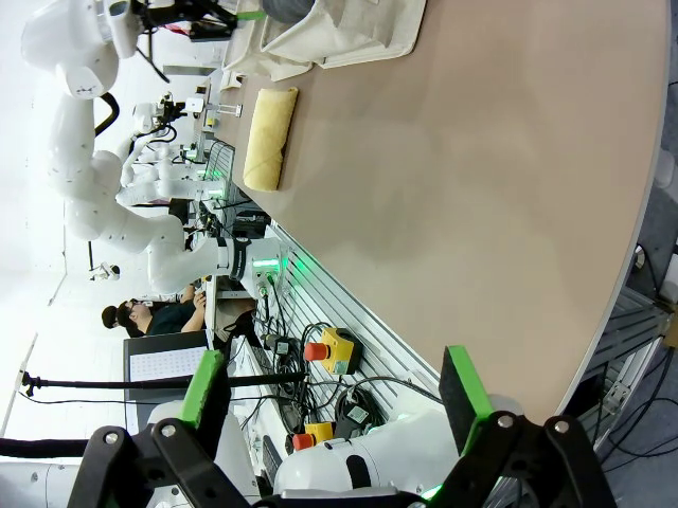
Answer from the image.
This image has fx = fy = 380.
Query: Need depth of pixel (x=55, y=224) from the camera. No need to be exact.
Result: approximately 444 centimetres
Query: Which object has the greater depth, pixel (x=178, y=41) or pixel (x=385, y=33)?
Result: pixel (x=178, y=41)
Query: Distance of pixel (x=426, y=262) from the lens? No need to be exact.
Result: approximately 38 centimetres
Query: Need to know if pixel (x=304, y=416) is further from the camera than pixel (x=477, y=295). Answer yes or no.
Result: yes
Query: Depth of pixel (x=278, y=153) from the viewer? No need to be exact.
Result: approximately 76 centimetres
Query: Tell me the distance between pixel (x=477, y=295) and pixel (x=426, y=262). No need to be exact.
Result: approximately 8 centimetres
